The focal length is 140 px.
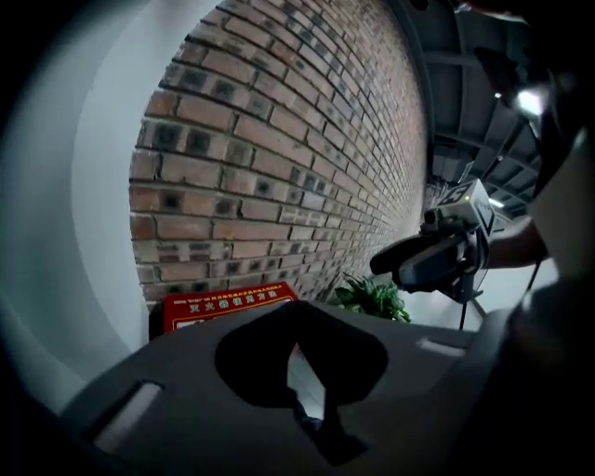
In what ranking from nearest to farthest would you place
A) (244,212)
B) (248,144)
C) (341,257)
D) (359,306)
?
(248,144)
(244,212)
(359,306)
(341,257)

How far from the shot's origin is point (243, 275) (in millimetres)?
413

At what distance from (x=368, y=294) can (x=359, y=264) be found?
1.584 ft

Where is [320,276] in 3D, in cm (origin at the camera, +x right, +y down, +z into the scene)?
(13.3, 23.1, 75.9)

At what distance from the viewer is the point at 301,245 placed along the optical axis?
1.755ft

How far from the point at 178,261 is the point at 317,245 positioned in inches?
19.49

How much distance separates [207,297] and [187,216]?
205 millimetres

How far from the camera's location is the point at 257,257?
1.389 feet

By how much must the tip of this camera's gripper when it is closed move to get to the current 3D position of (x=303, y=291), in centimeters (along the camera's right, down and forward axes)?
(3.0, 24.4, 60.2)

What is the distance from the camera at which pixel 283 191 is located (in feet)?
1.246

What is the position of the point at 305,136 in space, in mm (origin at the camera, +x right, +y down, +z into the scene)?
(25, -277, 345)

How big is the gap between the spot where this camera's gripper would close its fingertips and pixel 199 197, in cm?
28.6

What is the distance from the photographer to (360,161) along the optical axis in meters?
0.551

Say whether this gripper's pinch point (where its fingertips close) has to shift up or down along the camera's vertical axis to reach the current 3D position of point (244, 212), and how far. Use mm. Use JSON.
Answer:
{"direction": "up", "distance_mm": 110}

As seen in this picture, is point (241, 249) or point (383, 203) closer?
point (241, 249)

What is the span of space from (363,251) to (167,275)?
1.207 metres

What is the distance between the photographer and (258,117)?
253 millimetres

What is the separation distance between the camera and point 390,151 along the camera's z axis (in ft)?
2.366

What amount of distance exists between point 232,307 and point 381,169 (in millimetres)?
976

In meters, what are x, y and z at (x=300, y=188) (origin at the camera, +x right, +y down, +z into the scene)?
(0.013, -0.143, 0.414)

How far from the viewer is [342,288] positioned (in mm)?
799

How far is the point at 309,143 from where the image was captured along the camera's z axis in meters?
0.362

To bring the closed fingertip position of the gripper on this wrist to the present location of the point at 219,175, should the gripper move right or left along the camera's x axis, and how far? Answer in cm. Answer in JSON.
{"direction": "left", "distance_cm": 16.9}

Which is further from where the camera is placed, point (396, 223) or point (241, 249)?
point (396, 223)

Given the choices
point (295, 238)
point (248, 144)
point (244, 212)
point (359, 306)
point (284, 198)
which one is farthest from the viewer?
point (359, 306)

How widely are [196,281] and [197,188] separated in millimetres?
240
